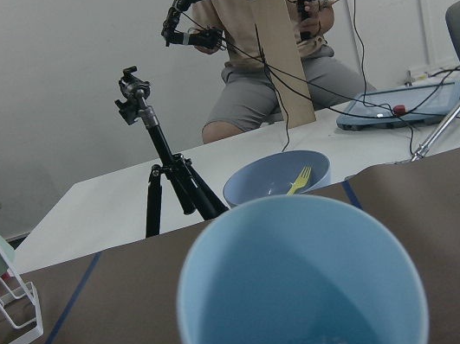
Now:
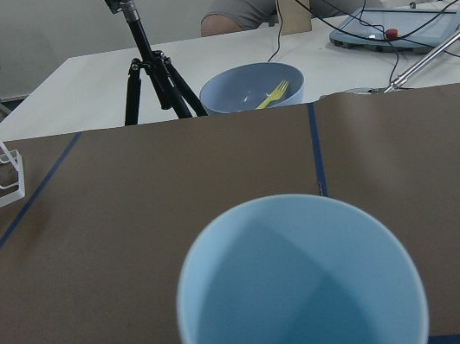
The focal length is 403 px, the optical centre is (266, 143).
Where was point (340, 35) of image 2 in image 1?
[347, 119]
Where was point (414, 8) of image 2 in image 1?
[411, 85]
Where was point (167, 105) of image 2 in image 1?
[190, 209]
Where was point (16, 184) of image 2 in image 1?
[34, 320]
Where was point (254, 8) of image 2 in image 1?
[252, 110]
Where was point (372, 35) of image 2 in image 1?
[379, 114]
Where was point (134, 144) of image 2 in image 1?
[163, 254]
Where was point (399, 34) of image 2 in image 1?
[407, 108]
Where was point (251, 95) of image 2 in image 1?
[275, 186]
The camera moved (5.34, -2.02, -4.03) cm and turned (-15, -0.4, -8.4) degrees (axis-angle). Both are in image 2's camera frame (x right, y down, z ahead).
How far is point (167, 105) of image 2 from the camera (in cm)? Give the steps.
In image 1: (190, 209)
Lens distortion: small
Without the rotation = (190, 209) rotated by (15, 0.4, 8.4) degrees = (192, 92)
Parallax in x = 192 − 167 = 25 px
Pixels from centre = 192 − 266 = -74 px
Depth = (focal length × move right − pixels from centre × move ahead) ÷ parallax = (403 × 5.34 − (-74) × (-4.03)) ÷ 25 = (2152.02 − 298.22) ÷ 25 = 1853.8 ÷ 25 = 74.2 cm
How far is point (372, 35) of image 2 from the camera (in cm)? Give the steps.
In image 1: (379, 114)
Lens distortion: small
Without the rotation = (379, 114) rotated by (15, 0.4, 8.4) degrees = (399, 22)
Parallax in x = 399 − 372 = 27 px
Pixels from centre = 399 − 266 = 133 px
Depth = (focal length × move right − pixels from centre × move ahead) ÷ parallax = (403 × 5.34 − 133 × (-4.03)) ÷ 27 = (2152.02 − (-535.99)) ÷ 27 = 2688.01 ÷ 27 = 99.6 cm
